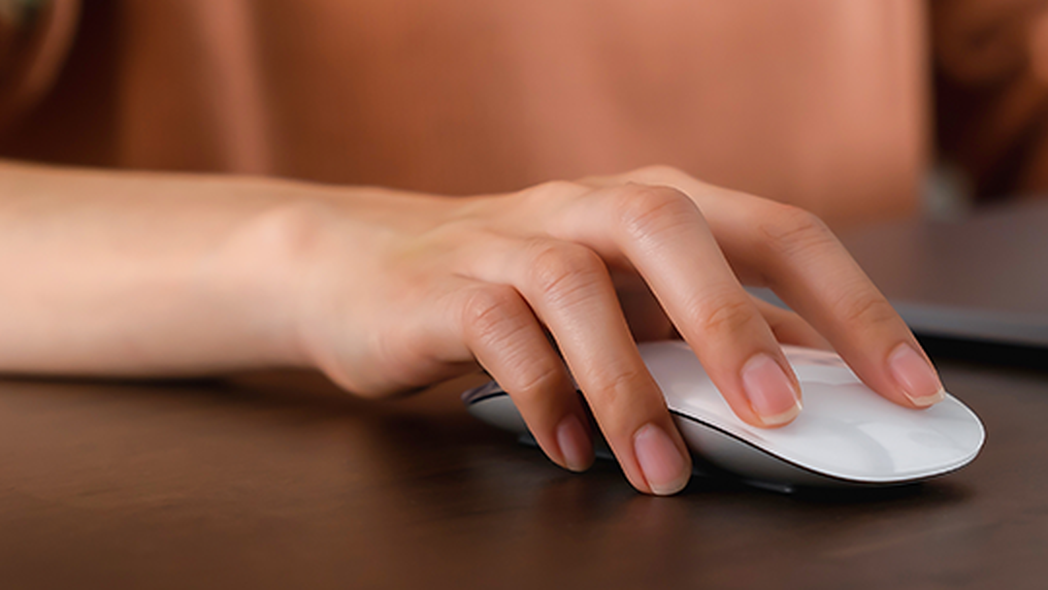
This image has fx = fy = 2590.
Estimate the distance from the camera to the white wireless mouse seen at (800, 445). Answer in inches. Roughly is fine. 20 inches.
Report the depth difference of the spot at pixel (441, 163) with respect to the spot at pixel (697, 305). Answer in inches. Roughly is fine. 17 inches.
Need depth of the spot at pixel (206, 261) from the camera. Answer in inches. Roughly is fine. 24 inches.
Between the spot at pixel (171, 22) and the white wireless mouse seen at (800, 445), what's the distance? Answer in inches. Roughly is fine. 18 inches.
